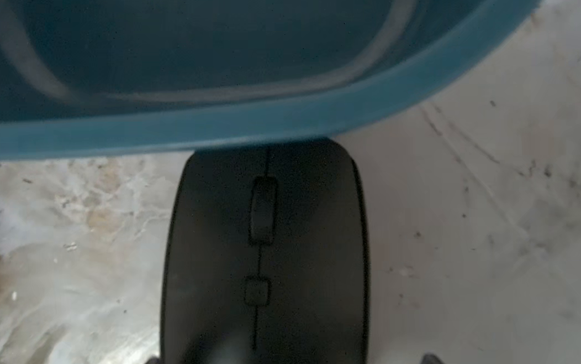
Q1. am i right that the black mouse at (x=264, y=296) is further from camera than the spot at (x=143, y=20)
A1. nope

